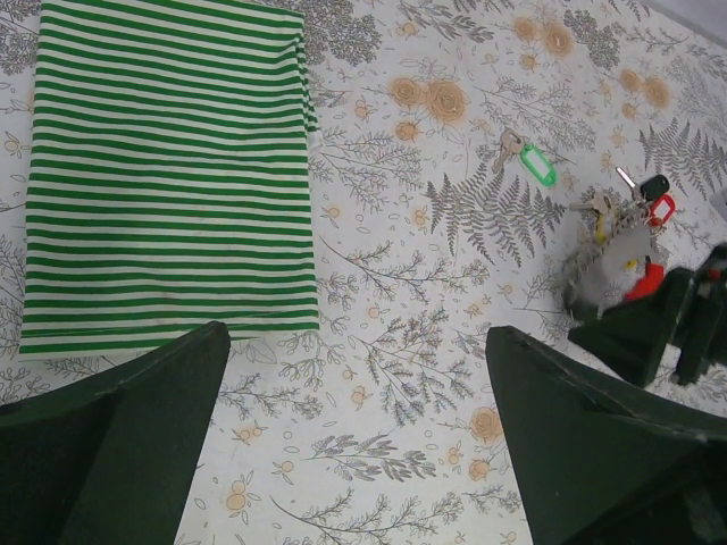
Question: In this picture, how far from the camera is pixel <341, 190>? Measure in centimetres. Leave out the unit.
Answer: 37.4

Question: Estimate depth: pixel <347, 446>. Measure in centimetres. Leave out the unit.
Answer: 34.5

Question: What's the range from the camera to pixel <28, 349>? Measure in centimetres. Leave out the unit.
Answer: 27.7

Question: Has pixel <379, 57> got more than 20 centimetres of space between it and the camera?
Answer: Yep

